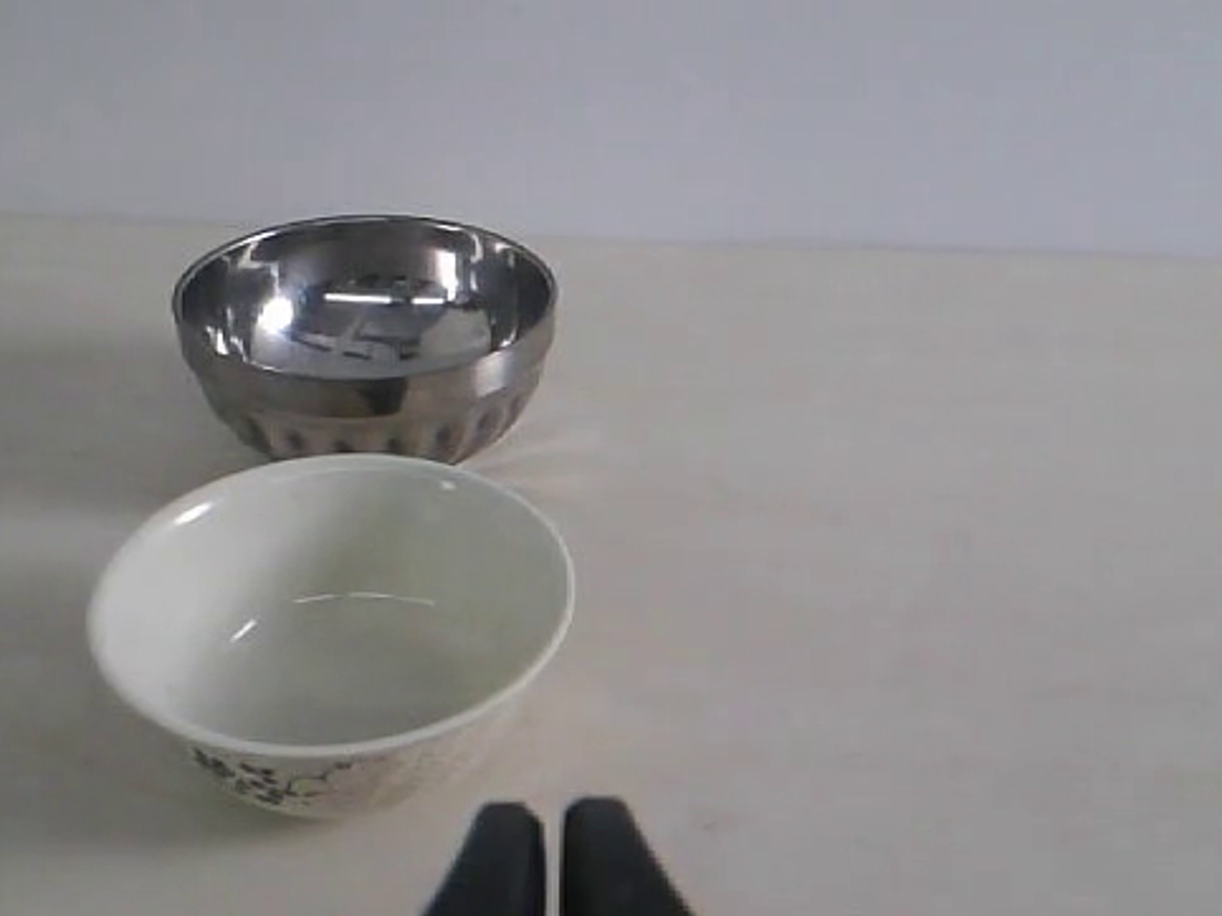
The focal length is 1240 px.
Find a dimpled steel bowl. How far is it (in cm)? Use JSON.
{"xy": [390, 335], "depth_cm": 49.0}
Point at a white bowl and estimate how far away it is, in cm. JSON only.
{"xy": [327, 618], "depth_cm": 39.3}
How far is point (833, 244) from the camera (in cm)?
66.7
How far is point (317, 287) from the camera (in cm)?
49.4
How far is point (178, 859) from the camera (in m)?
0.330
